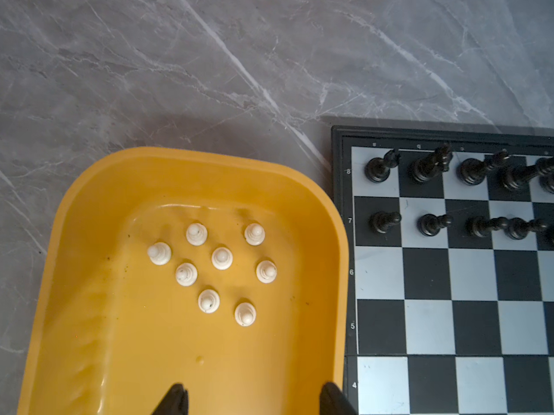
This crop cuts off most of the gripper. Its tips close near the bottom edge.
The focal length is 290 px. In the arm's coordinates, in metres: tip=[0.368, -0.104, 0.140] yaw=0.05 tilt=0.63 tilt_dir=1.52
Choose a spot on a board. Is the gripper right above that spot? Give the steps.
Board: pixel (521, 340)
Spot straight below the gripper: (239, 338)
Offset right in the image ≈ 0.205 m
Offset up in the image ≈ -0.002 m
Image right, in the arm's axes = (cos(yaw), sin(yaw)) = (cos(0.05), sin(0.05)) = (0.999, 0.050)
Image up, in the arm's axes = (-sin(yaw), cos(yaw)) = (-0.050, 0.999)
Move = offset right × image right + offset up × image up = 0.205 × (0.999, 0.050) + (-0.002) × (-0.050, 0.999) = (0.205, 0.008) m
New position = tip + move = (0.368, -0.104) + (0.205, 0.008) = (0.573, -0.096) m
Length of the move = √(0.205² + 0.008²) = 0.205 m
Lined up (within 0.02 m)? 0.205 ≥ 0.02, so no
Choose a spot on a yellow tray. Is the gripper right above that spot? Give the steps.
Yellow tray: pixel (192, 157)
Spot straight below the gripper: (239, 338)
Offset right in the image ≈ -0.030 m
Offset up in the image ≈ 0.104 m
Image right, in the arm's axes = (cos(yaw), sin(yaw)) = (cos(0.05), sin(0.05)) = (0.999, 0.050)
Image up, in the arm's axes = (-sin(yaw), cos(yaw)) = (-0.050, 0.999)
Move = offset right × image right + offset up × image up = -0.030 × (0.999, 0.050) + 0.104 × (-0.050, 0.999) = (-0.035, 0.102) m
New position = tip + move = (0.368, -0.104) + (-0.035, 0.102) = (0.333, -0.002) m
Length of the move = √((-0.035)² + 0.102²) = 0.108 m
Lined up (within 0.02 m)? 0.108 ≥ 0.02, so no
